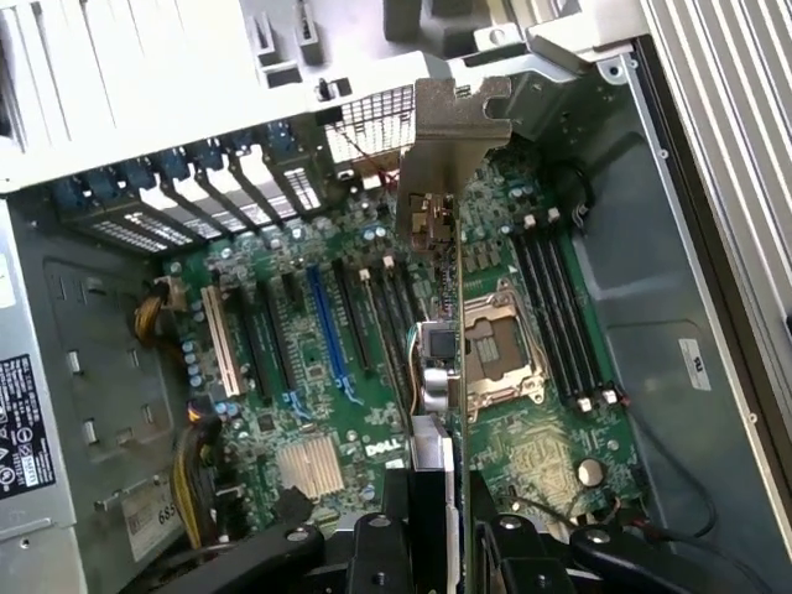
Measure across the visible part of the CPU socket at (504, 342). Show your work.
Real size: about 9.3 cm
Opposite edges: (500, 281), (508, 400)
Size in the image = sqrt((508 - 500)^2 + (400 - 281)^2) = 119 px
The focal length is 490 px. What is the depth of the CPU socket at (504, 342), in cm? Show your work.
Distance = focal length * real size / size in the image = 490 * 9.3 / 119 = 38.3 cm
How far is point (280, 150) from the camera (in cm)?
28.0
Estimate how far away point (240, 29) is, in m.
0.428
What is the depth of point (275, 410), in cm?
37.8
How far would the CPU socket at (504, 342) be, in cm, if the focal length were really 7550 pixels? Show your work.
Distance = focal length * real size / size in the image = 7550 * 9.3 / 119 = 590.0 cm
